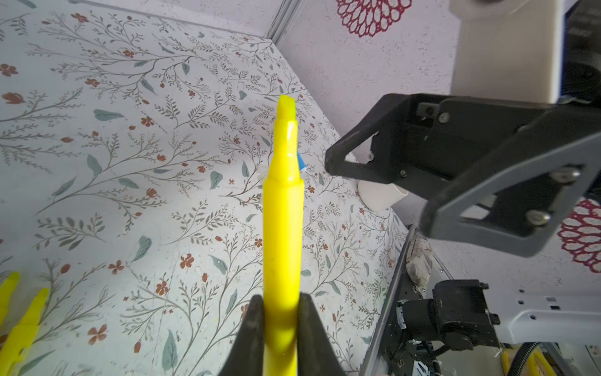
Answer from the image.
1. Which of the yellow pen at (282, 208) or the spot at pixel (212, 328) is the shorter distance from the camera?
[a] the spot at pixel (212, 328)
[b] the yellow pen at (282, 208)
[b] the yellow pen at (282, 208)
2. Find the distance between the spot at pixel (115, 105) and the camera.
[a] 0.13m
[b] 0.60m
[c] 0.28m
[c] 0.28m
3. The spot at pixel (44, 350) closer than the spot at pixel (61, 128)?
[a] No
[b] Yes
[b] Yes
